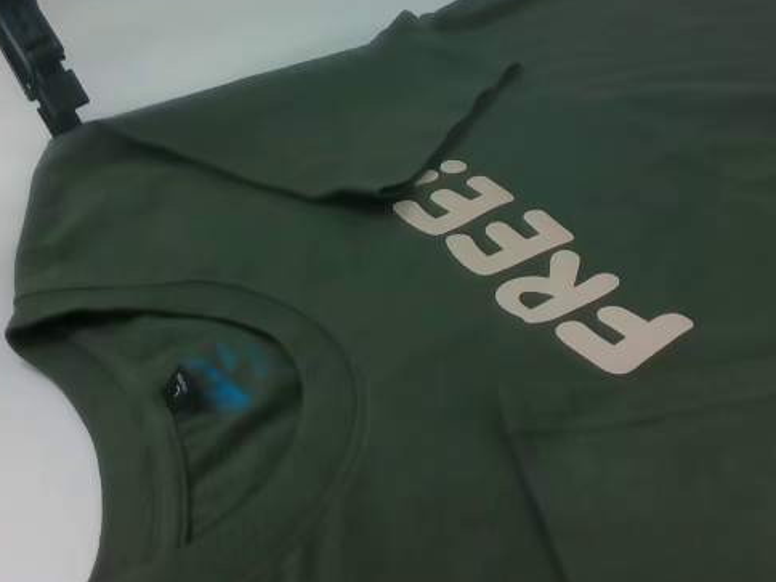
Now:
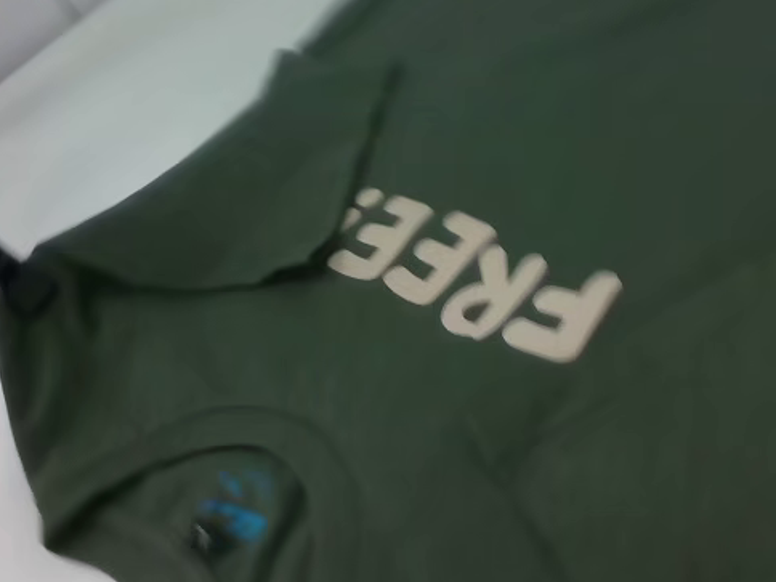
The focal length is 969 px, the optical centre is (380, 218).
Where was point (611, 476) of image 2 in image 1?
[633, 492]
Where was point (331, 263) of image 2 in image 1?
[396, 208]
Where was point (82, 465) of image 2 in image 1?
[76, 285]
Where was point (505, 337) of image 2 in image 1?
[558, 332]
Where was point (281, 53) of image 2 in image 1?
[407, 16]
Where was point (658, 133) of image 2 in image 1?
[768, 217]
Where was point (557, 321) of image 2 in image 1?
[617, 338]
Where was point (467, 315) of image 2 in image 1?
[524, 300]
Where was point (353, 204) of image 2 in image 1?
[435, 167]
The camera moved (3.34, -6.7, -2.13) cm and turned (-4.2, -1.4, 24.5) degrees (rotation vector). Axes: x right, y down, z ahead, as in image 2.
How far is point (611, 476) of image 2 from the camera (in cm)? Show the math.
Match in image 1: (633, 492)
Lens distortion: small
Without the rotation = (633, 492) rotated by (4.2, 1.4, -24.5) degrees = (730, 288)
Shift in y = 288 - 476 = -188 px
Pixels from centre = 288 - 218 = 70 px
Depth = (focal length * move down - pixels from centre * move ahead) / shift = (969 * (-6.7) - 70 * (-2.13)) / (-188) = (-6492.3 - (-149.1)) / (-188) = -6343.2 / (-188) = 33.7 cm
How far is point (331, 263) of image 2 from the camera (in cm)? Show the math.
Match in image 1: (396, 208)
Lens distortion: small
Without the rotation = (396, 208) rotated by (4.2, 1.4, -24.5) degrees = (398, 128)
Shift in y = 128 - 263 = -135 px
Pixels from centre = 128 - 218 = -90 px
Depth = (focal length * move down - pixels from centre * move ahead) / shift = (969 * (-6.7) - (-90) * (-2.13)) / (-135) = (-6492.3 - 191.7) / (-135) = -6684 / (-135) = 49.5 cm
